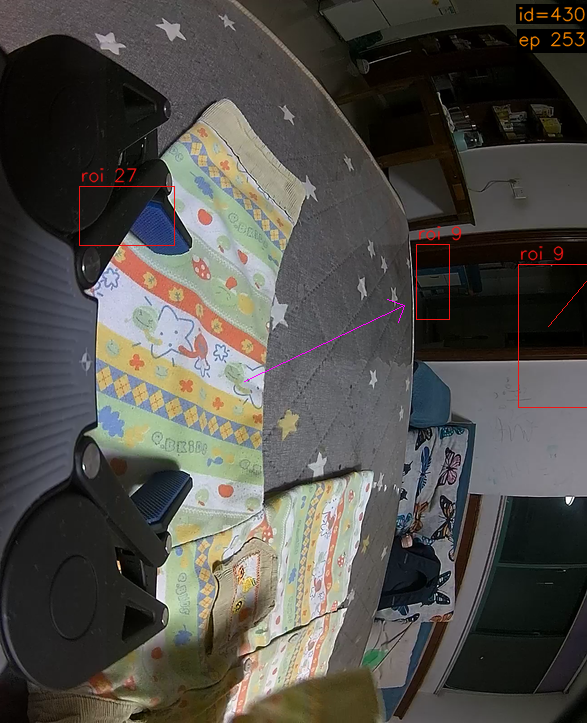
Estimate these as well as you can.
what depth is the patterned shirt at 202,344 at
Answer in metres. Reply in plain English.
As far as I can tell, the patterned shirt at 202,344 is 0.162 m from the camera.

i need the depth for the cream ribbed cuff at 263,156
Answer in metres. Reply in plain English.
The cream ribbed cuff at 263,156 sits 0.195 m from the camera.

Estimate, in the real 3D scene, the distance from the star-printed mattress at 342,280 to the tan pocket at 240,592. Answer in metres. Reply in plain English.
The Euclidean distance from the star-printed mattress at 342,280 to the tan pocket at 240,592 measures 0.268 m.

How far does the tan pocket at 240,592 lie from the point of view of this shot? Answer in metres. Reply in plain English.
The camera sees the tan pocket at 240,592 at a depth of 0.183 m.

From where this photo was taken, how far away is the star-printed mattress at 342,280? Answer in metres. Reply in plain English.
The z-distance from the camera to the star-printed mattress at 342,280 is 0.298 m.

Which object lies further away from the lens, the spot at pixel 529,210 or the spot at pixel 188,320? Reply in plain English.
Of the spot at pixel 529,210 and the spot at pixel 188,320, the more distant from the viewpoint is the spot at pixel 529,210.

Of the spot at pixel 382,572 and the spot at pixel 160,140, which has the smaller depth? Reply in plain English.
Comparing the spot at pixel 382,572 with the spot at pixel 160,140, the nearer to the camera is the spot at pixel 160,140.

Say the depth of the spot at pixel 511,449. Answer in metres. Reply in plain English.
The range from the camera to the spot at pixel 511,449 is 1.463 m.

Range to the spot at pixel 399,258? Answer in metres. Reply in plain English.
As far as I can tell, the spot at pixel 399,258 is 0.461 m from the camera.

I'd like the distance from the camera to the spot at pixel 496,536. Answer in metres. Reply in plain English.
As far as I can tell, the spot at pixel 496,536 is 1.670 m from the camera.

